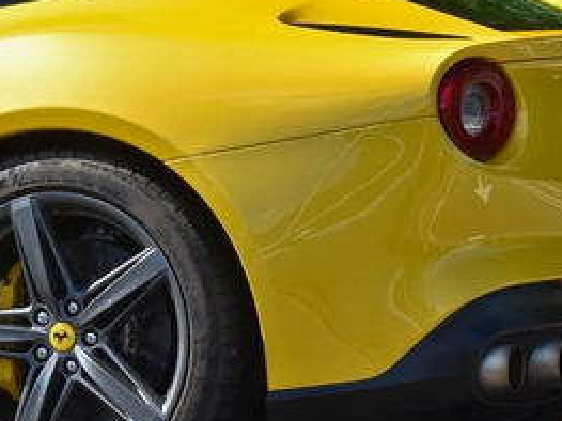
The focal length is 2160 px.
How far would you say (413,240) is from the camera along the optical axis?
4111mm

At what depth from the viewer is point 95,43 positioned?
4.39 m

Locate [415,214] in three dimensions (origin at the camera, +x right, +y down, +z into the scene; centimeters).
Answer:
(26, 1, 412)

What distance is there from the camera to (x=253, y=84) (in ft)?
13.9

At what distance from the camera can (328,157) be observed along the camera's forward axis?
418cm

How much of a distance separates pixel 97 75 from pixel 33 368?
62cm

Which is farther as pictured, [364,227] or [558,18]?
[558,18]

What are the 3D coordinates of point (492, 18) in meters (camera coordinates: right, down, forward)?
(0.45, -0.41, 4.62)

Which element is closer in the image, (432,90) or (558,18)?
(432,90)

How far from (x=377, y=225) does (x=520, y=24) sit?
75 centimetres

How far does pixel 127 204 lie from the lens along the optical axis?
14.2 feet

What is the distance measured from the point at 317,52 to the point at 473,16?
0.46 metres

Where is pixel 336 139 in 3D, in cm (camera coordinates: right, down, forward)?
(11, -14, 418)

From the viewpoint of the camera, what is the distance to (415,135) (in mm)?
4138

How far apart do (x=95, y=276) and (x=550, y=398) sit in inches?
37.9

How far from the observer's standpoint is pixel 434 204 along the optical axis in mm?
4117

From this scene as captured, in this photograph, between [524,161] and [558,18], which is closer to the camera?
[524,161]

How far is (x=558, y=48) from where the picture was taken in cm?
435

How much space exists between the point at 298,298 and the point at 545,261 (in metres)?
0.49

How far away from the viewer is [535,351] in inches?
164

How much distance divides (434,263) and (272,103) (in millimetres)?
452
